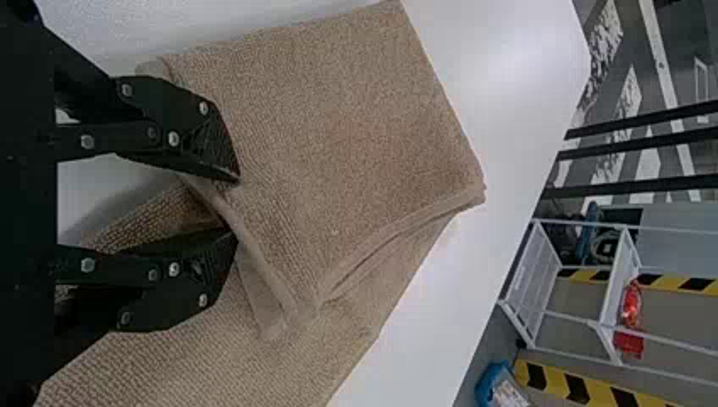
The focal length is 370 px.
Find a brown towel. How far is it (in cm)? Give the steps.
Location: (359, 165)
Edges: (264, 31), (378, 264)
Span in the image = √((378 - 264)² + (264 - 31)²) = 259 px
Physical span ≈ 16.1 cm
Distance = focal length · physical span / span in the image = 370 · 16.1 / 259 = 23.0 cm
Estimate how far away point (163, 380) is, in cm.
18.1
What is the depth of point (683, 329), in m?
1.599
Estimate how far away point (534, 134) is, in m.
0.454
